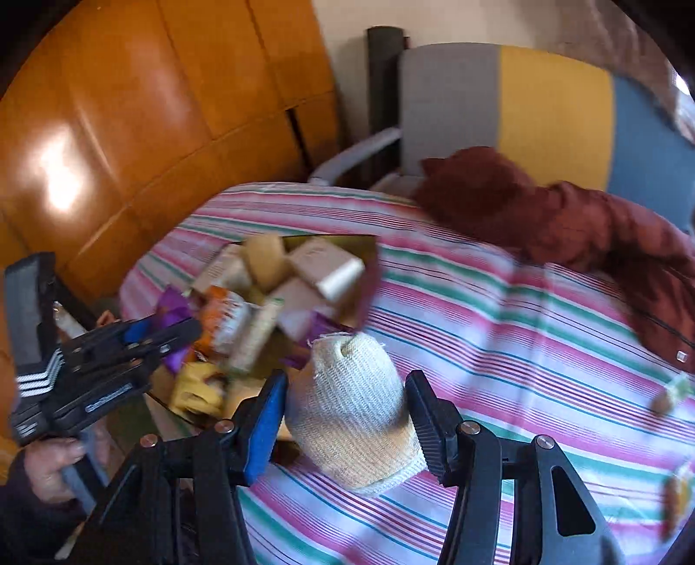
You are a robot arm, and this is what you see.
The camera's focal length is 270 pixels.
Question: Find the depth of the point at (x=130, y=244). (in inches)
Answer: 26.9 inches

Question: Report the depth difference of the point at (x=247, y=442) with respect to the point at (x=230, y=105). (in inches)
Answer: -26.9 inches

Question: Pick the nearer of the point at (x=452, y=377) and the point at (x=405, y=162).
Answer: the point at (x=452, y=377)

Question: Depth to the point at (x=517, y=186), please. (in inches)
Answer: 9.9 inches

